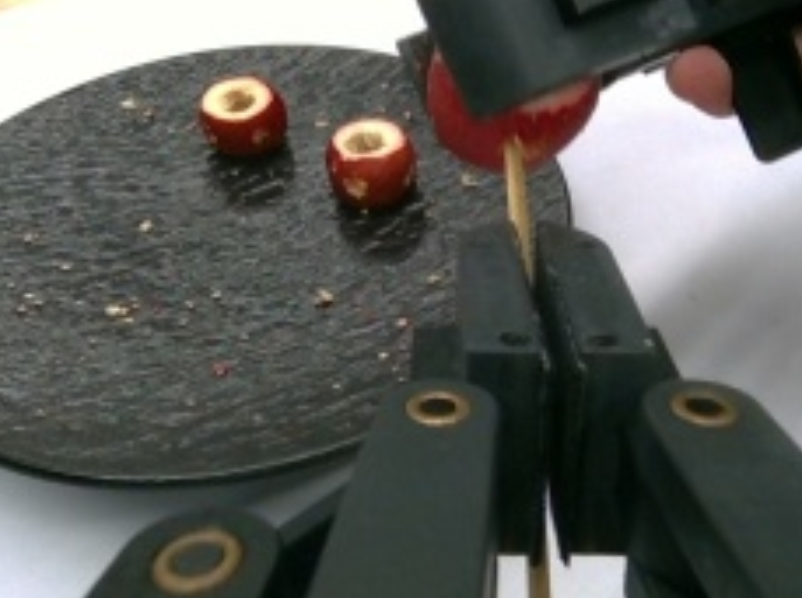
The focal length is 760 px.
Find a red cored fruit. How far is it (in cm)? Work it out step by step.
Location: (369, 155)
Edge pixels: (327, 164), (415, 164)
Apparent size = 415 − 327 = 88 px
True size ≈ 2.9 cm
Depth = focal length × true size / apparent size = 760 × 2.9 / 88 = 25.0 cm
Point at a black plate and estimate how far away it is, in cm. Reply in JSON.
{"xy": [141, 309], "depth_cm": 22.1}
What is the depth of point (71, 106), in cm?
28.5
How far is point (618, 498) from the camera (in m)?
0.08
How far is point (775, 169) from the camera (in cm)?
29.6
